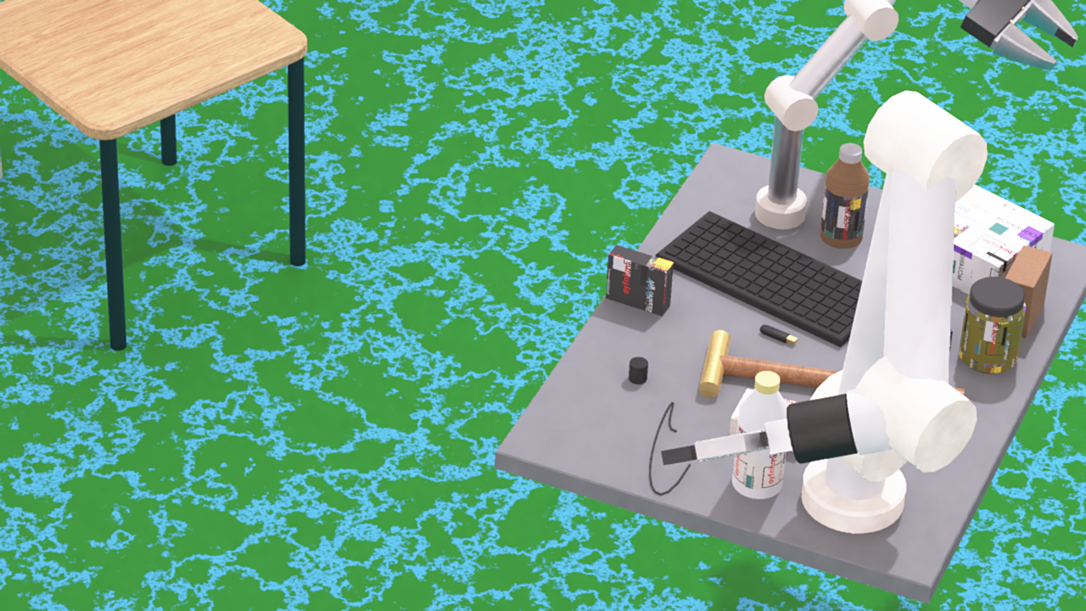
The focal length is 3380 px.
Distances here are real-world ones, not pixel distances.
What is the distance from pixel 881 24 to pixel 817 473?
2.209 feet

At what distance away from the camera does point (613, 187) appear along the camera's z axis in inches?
240.08

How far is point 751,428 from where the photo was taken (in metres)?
4.17

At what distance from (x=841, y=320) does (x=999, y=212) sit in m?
0.29

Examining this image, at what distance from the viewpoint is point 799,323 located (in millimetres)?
4500

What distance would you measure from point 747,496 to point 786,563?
3.620ft

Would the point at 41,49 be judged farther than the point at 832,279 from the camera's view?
Yes

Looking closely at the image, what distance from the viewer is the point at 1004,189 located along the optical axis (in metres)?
6.14

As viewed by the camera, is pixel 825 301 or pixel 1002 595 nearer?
pixel 825 301

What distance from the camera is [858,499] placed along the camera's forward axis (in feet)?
13.72

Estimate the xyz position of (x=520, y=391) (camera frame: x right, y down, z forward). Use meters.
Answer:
(-0.037, 0.144, 5.629)

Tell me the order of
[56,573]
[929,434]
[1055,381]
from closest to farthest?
[929,434] < [56,573] < [1055,381]

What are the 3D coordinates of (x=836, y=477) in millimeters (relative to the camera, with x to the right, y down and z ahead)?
(363, 212, 4176)

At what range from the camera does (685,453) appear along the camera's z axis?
389.6 cm

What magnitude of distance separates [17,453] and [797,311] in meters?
1.54

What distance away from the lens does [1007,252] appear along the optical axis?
454.3 cm

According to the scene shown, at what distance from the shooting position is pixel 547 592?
17.203 ft
